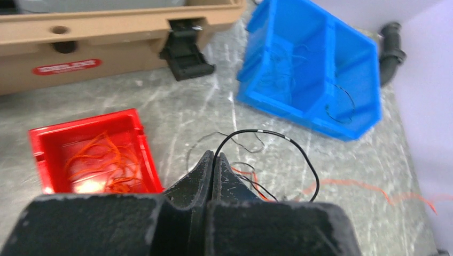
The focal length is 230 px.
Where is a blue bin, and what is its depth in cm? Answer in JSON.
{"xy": [309, 74], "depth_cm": 49.4}
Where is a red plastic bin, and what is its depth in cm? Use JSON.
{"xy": [59, 140], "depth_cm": 29.5}
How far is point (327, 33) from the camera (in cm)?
48.0
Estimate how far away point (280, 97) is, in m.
0.525
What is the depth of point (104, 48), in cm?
28.4
